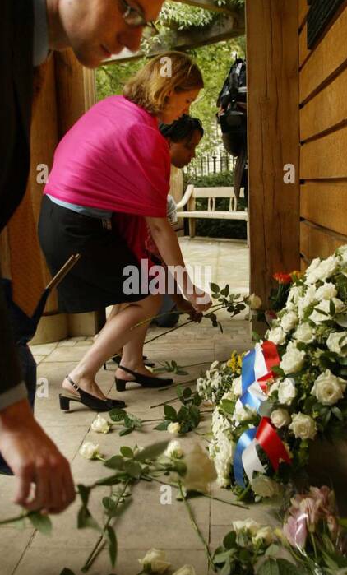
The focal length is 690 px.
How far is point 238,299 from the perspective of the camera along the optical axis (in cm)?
303

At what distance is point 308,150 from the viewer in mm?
3006

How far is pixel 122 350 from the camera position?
9.54 feet

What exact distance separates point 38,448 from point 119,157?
1.46 meters

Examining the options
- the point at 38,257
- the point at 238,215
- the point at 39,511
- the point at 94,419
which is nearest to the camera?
the point at 39,511

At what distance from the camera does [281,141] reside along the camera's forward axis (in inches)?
129

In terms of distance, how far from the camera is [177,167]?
2904 millimetres

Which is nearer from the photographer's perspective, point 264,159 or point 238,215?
point 264,159

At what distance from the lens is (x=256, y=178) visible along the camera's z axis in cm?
333

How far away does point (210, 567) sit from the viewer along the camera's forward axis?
1517mm

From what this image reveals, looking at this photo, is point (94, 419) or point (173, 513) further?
point (94, 419)

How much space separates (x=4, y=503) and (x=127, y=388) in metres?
1.06

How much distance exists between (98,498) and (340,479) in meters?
0.74

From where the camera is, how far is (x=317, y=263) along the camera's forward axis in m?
2.10

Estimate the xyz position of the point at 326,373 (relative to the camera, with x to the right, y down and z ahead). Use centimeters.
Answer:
(38, 21, 170)

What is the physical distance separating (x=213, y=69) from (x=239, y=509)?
2298 mm

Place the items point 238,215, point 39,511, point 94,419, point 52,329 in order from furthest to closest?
1. point 238,215
2. point 52,329
3. point 94,419
4. point 39,511

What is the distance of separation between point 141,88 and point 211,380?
3.44 feet

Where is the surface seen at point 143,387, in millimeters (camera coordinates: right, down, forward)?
(-120, 398, 2739)

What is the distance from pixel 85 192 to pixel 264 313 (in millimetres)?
1420

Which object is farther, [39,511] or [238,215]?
[238,215]

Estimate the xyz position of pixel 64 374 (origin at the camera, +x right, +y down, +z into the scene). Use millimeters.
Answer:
(-419, 337, 2641)

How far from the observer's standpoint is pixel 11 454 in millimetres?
866
